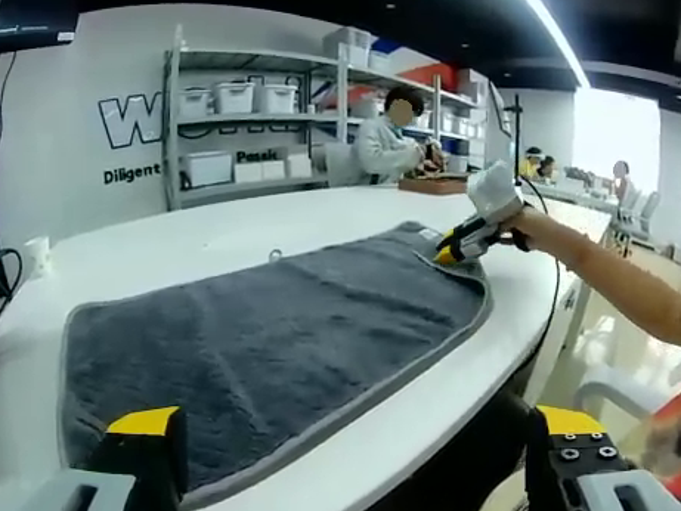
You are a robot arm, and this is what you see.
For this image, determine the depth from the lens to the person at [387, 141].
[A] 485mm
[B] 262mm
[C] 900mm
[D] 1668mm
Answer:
D
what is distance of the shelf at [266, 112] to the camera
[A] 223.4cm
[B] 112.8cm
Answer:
A
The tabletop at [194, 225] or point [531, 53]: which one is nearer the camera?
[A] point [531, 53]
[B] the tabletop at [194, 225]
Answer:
B
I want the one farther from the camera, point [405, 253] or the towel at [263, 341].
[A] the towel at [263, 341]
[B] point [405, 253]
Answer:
B
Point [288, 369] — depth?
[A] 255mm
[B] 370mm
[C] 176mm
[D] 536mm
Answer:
A
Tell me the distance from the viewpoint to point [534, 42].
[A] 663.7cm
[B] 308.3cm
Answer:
B
